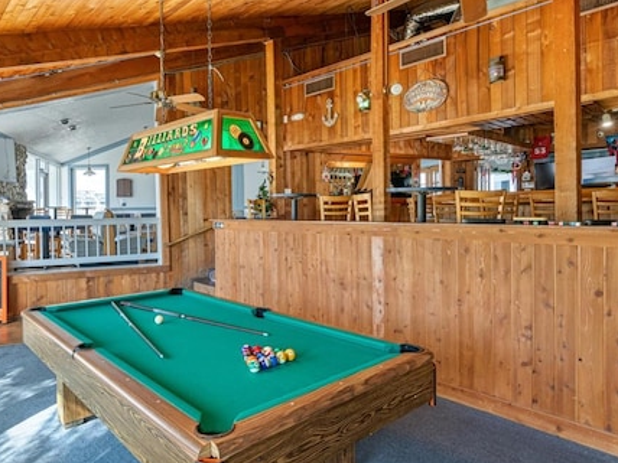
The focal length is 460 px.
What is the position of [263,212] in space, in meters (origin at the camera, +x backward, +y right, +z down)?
(-5.78, -0.59, -0.24)

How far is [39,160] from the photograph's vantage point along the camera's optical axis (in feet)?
42.5

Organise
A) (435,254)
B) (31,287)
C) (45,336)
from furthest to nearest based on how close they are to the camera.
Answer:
(31,287) > (435,254) > (45,336)

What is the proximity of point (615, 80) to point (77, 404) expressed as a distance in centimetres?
506

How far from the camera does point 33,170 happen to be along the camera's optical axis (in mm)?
12562

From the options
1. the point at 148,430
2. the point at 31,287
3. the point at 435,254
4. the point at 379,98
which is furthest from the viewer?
the point at 31,287

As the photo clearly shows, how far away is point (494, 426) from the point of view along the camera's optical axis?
3304mm

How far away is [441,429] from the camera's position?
126 inches

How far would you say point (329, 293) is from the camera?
462 cm

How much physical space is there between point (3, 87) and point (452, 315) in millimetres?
5616

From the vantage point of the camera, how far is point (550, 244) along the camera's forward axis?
3.19m

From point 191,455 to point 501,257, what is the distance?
107 inches

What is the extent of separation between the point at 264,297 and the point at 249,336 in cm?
284

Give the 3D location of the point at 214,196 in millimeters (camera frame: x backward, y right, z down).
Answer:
(-7275, -1526, -560)

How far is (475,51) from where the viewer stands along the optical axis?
5.14 meters

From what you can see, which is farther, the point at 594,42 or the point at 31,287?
the point at 31,287

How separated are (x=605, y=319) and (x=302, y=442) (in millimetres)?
2286

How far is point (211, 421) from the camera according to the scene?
1.51 metres

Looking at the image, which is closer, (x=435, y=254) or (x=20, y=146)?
(x=435, y=254)

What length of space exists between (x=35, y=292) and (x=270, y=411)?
5501 mm

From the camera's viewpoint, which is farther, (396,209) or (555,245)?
(396,209)

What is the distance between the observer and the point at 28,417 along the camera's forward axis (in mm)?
3042

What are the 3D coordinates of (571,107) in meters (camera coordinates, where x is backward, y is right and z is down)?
(-3.69, 1.94, -0.94)
